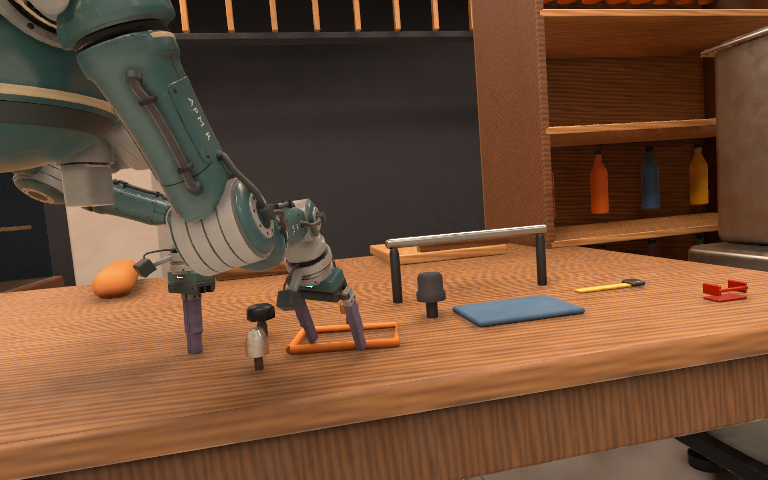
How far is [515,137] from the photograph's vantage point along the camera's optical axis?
214.9 cm

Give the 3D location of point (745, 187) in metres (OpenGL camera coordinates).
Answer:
(1.233, 0.179, -1.690)

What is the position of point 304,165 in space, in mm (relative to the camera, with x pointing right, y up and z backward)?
(-939, 880, -5851)

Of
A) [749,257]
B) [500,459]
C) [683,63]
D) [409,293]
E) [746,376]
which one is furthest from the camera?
[683,63]

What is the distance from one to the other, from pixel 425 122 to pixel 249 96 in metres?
2.11

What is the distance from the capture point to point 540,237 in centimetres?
124.4

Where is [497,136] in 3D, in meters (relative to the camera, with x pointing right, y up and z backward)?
(0.532, 0.485, -2.321)

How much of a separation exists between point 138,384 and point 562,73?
8.179 feet

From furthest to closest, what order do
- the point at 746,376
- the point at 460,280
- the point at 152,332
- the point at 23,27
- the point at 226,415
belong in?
the point at 460,280, the point at 152,332, the point at 746,376, the point at 226,415, the point at 23,27

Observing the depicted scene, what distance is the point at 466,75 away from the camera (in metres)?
6.19

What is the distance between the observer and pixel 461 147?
623.5cm

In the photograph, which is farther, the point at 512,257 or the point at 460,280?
the point at 512,257

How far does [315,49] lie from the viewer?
5790mm

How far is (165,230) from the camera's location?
2.24 metres

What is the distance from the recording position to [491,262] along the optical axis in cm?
173.2

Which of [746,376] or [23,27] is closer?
[23,27]

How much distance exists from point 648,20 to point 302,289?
204.0 cm

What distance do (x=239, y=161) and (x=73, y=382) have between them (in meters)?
5.18

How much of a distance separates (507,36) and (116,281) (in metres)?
1.80

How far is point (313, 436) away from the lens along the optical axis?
2.207 ft

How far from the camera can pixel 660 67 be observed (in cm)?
269.5

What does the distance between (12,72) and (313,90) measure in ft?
18.63

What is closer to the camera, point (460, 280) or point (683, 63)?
point (460, 280)
